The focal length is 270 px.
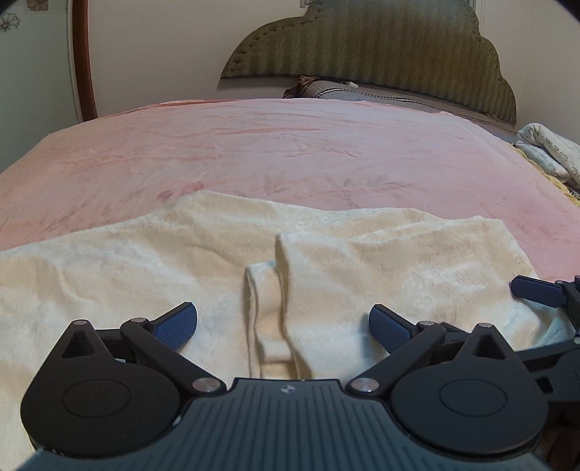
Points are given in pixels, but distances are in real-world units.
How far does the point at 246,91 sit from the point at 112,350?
1416 millimetres

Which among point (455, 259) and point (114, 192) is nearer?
point (455, 259)

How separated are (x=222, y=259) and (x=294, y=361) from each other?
0.080m

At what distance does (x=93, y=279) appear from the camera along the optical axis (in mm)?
145

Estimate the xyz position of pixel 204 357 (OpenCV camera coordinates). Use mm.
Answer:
(-41, 57, 124)

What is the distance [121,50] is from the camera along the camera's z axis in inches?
36.76

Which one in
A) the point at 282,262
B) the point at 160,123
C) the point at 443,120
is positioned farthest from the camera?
the point at 443,120

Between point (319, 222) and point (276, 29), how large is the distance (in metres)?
1.305

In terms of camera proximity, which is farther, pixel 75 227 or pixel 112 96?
pixel 112 96

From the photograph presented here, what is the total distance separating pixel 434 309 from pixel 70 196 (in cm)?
36.9

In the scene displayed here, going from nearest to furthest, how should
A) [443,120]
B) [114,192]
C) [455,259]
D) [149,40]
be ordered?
[455,259], [114,192], [443,120], [149,40]

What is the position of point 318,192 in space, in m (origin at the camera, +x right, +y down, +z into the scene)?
(0.031, -0.052, 0.269)

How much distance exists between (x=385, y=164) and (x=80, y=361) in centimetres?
36.6

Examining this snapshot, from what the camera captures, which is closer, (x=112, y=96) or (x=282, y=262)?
(x=282, y=262)

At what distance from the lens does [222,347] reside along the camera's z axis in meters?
0.129

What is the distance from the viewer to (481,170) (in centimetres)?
37.4

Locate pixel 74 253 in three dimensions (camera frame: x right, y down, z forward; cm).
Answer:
(-16.0, 0.7, 15.8)

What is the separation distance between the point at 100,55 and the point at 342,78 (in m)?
1.315

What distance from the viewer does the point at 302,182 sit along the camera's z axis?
0.282 metres

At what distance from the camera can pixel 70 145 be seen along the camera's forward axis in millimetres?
354

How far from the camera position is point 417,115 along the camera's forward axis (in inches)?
23.20

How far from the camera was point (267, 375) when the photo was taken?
125mm

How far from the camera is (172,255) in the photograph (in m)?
0.170
